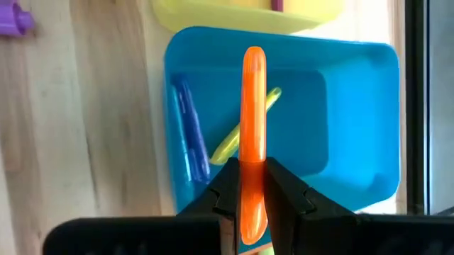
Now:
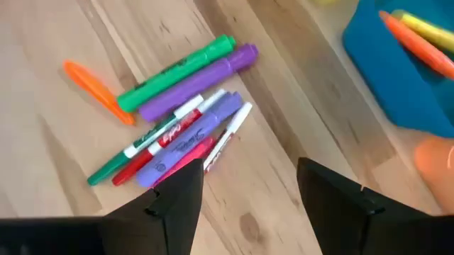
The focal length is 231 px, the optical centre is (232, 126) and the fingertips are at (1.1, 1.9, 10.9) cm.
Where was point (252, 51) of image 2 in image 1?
[24, 16]
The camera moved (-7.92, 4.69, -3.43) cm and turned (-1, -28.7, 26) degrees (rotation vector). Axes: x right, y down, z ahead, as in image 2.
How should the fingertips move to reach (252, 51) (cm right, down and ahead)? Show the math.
Same point in image 1: (24, 16)
Lens distortion: small
With the camera's turn undone = (24, 16) rotated by (1, 28.7, -26) degrees = (156, 95)
Shift in x = 156 − 252 = -96 px
Pixels from centre = 156 − 232 = -76 px
Depth = (focal length × move right − pixels from centre × move ahead) / shift = (231 × (-7.92) − (-76) × (-3.43)) / (-96) = (-1829.52 − 260.68) / (-96) = -2090.2 / (-96) = 21.8 cm
Right of the camera ≈ 2.0 cm
Down from the camera ≈ -7.2 cm
Offset = (right, down, depth) − fingertips = (2.0, -7.2, 21.8) − (1.1, 1.9, 10.9) = (0.9, -9.1, 10.9) cm
Is that point where the fingertips would close? no
